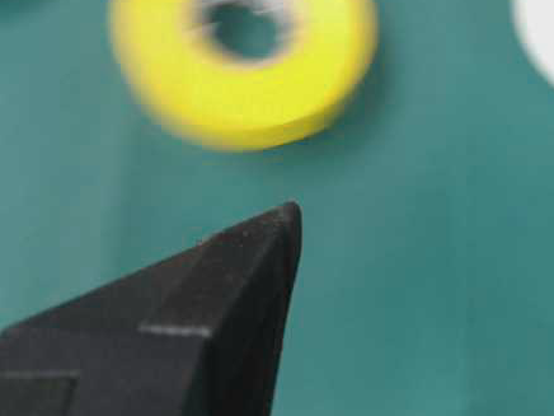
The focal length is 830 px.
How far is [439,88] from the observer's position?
273mm

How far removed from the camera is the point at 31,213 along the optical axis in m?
0.254

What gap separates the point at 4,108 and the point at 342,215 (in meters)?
0.111

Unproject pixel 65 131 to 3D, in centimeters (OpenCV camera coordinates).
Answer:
(-6.6, -2.4, 26.2)

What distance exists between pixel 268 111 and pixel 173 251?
51 mm

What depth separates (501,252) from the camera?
0.258 m

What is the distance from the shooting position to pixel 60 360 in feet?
0.268

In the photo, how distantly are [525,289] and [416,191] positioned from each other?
46 millimetres

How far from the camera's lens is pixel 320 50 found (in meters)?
0.253

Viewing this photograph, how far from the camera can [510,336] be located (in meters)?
0.251

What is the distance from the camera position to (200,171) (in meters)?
0.261

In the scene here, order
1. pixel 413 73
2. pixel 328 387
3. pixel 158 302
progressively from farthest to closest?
pixel 413 73 > pixel 328 387 > pixel 158 302

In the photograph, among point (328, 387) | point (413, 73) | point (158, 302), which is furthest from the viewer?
point (413, 73)

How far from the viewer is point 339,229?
0.257 meters

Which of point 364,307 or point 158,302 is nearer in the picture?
point 158,302

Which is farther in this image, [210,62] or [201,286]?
[210,62]

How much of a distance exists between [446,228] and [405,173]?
22 millimetres

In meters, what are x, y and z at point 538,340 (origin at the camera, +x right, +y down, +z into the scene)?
(0.080, 0.041, 0.251)

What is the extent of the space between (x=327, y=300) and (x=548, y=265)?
72mm

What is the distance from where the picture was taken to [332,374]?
0.245 meters

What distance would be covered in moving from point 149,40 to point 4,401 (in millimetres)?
188

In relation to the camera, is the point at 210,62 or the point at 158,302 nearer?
the point at 158,302

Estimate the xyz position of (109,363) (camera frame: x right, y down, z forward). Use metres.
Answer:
(-0.016, 0.015, 0.081)
